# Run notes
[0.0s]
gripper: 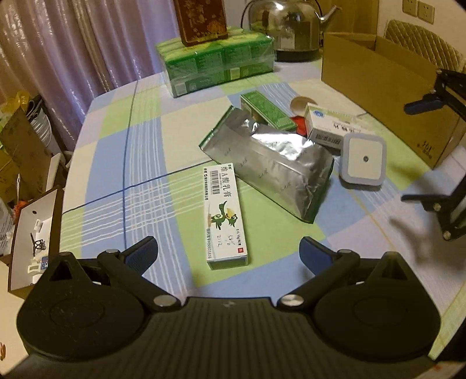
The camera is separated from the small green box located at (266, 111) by 291 mm.
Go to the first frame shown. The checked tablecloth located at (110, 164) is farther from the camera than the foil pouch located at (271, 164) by 99 mm.
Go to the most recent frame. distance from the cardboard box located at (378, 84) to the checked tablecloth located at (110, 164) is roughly 509 mm
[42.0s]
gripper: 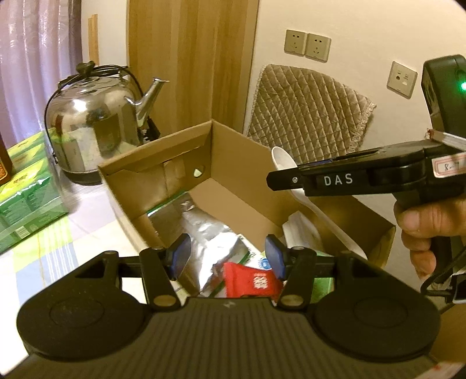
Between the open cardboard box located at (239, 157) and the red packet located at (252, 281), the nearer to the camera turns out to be the red packet.
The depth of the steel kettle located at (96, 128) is 364 mm.
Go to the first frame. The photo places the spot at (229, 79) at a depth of 470 mm.
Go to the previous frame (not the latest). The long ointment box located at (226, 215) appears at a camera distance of 220 mm.
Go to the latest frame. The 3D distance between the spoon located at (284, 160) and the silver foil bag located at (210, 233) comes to 128 mm.
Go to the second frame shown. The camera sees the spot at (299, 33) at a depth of 583 mm.
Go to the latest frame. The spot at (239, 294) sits 198 mm from the camera.
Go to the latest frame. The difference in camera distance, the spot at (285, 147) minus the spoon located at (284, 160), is 528 mm.
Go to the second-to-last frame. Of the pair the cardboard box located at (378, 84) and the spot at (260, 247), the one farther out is the cardboard box located at (378, 84).
